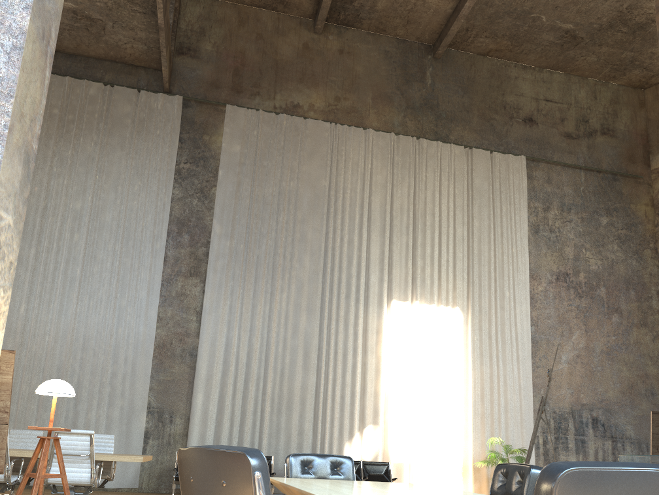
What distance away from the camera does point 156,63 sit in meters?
13.7

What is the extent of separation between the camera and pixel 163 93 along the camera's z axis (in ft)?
44.7

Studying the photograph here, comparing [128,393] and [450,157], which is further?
[450,157]

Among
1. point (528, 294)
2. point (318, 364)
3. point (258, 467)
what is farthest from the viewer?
point (528, 294)

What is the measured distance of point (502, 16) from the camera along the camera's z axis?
1496 centimetres

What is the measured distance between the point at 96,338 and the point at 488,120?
11.1 m

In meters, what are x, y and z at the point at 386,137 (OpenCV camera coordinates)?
(1.38, -2.64, 14.55)

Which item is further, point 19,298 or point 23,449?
point 19,298

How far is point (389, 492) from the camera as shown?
2.89m

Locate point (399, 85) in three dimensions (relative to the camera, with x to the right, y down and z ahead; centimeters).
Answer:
(179, -408, 1535)

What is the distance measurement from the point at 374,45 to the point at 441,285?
6.51 metres

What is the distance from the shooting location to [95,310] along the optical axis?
1161 centimetres

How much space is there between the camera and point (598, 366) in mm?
13985

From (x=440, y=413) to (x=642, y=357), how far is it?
19.2 ft

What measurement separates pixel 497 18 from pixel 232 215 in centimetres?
821

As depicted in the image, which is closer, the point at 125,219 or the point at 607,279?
the point at 125,219

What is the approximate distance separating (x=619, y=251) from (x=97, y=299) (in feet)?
42.3

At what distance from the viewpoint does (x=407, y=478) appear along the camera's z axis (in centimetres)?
1189

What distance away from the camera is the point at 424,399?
12.5m

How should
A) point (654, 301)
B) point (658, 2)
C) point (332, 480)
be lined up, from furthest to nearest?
1. point (654, 301)
2. point (658, 2)
3. point (332, 480)

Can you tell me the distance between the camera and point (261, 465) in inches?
80.6

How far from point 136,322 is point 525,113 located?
1134 centimetres

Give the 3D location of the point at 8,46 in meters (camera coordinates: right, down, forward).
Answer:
(-2.12, -1.31, 4.01)
